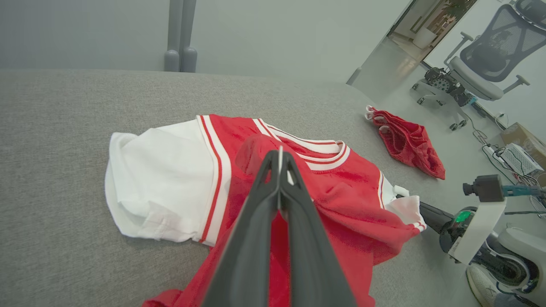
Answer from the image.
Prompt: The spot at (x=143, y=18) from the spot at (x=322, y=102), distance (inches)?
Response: Around 17.9in, point to point.

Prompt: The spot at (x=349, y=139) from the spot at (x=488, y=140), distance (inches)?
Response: Around 104.2in, point to point.

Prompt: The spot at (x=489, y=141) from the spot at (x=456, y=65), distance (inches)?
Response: Around 39.8in, point to point.

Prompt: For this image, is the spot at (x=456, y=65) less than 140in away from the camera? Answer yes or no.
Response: Yes

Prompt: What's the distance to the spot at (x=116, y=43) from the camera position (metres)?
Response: 0.478m, roughly.

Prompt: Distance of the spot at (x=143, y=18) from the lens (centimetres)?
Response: The camera is 46.7cm from the spot at (x=143, y=18).

